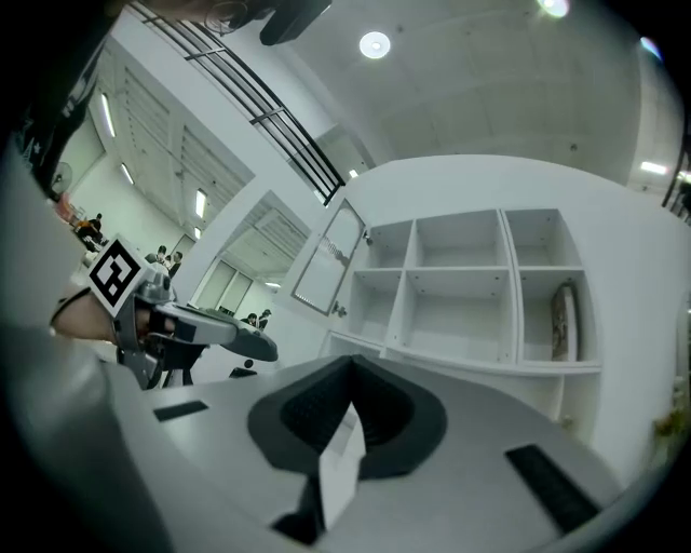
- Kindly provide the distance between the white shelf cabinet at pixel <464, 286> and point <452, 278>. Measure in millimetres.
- 80 millimetres
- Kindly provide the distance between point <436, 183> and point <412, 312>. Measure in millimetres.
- 1233 millimetres
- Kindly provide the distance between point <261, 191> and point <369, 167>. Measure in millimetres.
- 3139 millimetres
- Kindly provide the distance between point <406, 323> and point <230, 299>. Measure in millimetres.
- 7511 millimetres
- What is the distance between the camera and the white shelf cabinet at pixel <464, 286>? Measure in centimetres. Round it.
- 60 centimetres
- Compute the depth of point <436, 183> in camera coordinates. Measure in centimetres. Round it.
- 127 centimetres
